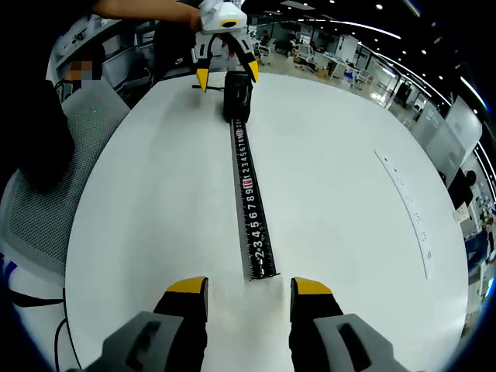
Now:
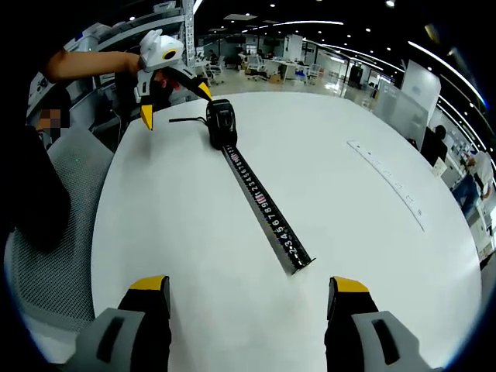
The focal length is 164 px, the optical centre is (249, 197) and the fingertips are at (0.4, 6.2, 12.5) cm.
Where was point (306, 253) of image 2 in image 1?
[273, 263]
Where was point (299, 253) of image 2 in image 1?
[266, 259]
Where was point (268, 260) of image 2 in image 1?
[230, 255]
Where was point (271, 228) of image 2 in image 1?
[245, 220]
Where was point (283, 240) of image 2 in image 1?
[253, 238]
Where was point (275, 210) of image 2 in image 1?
[258, 200]
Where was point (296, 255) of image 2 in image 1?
[261, 260]
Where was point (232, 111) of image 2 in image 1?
[248, 85]
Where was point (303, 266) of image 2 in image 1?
[265, 276]
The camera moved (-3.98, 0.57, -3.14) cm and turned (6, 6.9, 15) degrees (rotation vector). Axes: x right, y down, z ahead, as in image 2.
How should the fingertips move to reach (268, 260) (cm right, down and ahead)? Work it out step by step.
Match in image 1: (230, 255)
Lens distortion: small
Without the rotation = (230, 255) rotated by (-6, -6.9, -15) degrees = (228, 282)
Disparity in x = 228 - 268 = -40 px
Pixels from centre = 228 - 249 = -21 px
Depth = (focal length · move right - pixels from centre · move ahead) / disparity = (164 · (-3.98) - (-21) · (-3.14)) / (-40) = (-652.72 - 65.94) / (-40) = -718.66 / (-40) = 18.0 cm
Right of the camera ≈ 2.2 cm
Down from the camera ≈ 7.3 cm
From the fingertips = (right, down, depth) - fingertips = (2.2, 7.3, 18.0) - (0.4, 6.2, 12.5) = (1.8, 1.1, 5.5) cm
Would the fingertips close on that exact spot? no
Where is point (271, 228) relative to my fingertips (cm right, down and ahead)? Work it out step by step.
Match in image 1: (245, 220)
Lens distortion: small
Without the rotation = (245, 220) rotated by (-6, -6.9, -15) degrees = (234, 241)
Disparity in x = 234 - 271 = -37 px
Pixels from centre = 234 - 249 = -15 px
Depth = (focal length · move right - pixels from centre · move ahead) / disparity = (164 · (-3.98) - (-15) · (-3.14)) / (-37) = (-652.72 - 47.1) / (-37) = -699.82 / (-37) = 18.9 cm
Right of the camera = (x - centre x) · depth / focal length = (271 - 249) · 18.9 / 164 = 2.5 cm
Down from the camera = (y - centre y) · depth / focal length = (228 - 197) · 18.9 / 164 = 3.6 cm
From the fingertips = (right, down, depth) - fingertips = (2.5, 3.6, 18.9) - (0.4, 6.2, 12.5) = (2.1, -2.6, 6.4) cm
Would the fingertips close on that exact spot? no
